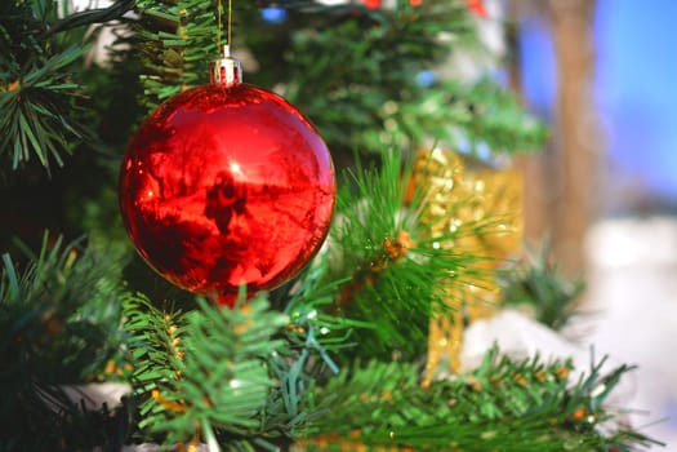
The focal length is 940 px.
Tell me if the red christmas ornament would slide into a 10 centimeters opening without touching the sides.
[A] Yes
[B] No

A

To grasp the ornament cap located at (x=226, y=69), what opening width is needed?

1.0 centimeters

